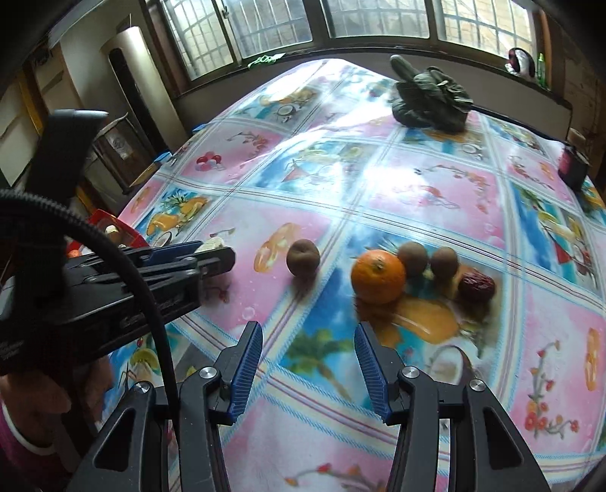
Q: 1 cm: is the orange at pixel (377, 272) wider than that? Yes or no?
A: Yes.
Q: Give me the depth of the glossy floral cloth.
A: 26.4 cm.
Q: How far away from the viewer does the orange at pixel (377, 272) sit?
A: 12.6 cm.
Q: Depth estimate for the brown wrinkled round fruit at pixel (303, 255), please.
A: 15.2 cm.
Q: Let's figure out how wide the brown wrinkled round fruit at pixel (303, 255) is.
A: 2.2 cm.
